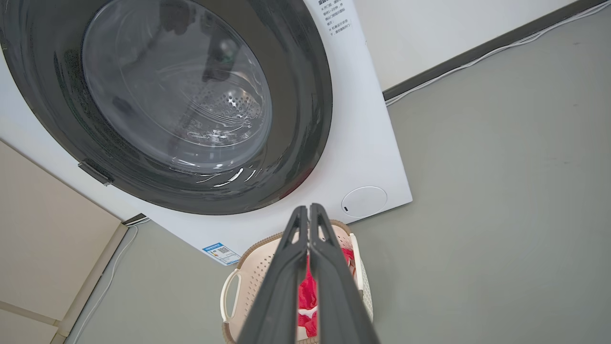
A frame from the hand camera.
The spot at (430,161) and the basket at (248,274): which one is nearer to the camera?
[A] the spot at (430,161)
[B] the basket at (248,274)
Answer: [B]
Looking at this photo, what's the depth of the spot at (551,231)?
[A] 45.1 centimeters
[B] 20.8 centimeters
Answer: [A]
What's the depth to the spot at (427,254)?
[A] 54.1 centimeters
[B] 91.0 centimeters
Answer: [A]
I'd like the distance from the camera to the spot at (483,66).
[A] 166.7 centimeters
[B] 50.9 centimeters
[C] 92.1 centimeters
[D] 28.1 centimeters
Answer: [C]
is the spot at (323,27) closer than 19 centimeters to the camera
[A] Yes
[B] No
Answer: [B]
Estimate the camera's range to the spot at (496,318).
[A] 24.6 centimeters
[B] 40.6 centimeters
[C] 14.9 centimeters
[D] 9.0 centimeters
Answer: [B]
